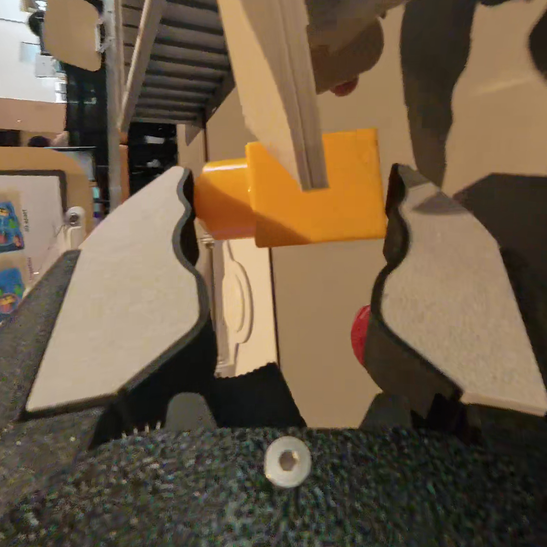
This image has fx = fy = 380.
Input: Please tell me the depth of the surface at (321, 33) as seen from the camera.
Output: The surface at (321, 33) sits about 72 millimeters away.
Input: Along the viewing direction, how far away is the surface at (149, 318)?
Output: The depth is 80 millimeters.
Input: Which sits closer to the camera, the surface at (316, 354) or the surface at (542, 327), in this frame?
Output: The surface at (542, 327) is the nearer one.
Input: Say the depth of the surface at (39, 303).
Output: 83 millimeters, roughly.
Input: Estimate the camera's range to the surface at (527, 20).
Output: The depth is 125 millimeters.
Input: How far back from the lens is the surface at (396, 389)?
Output: The surface at (396, 389) sits about 62 millimeters away.
Input: Estimate the distance that separates the surface at (527, 20) and the surface at (396, 389).
Output: Roughly 150 millimeters in a straight line.
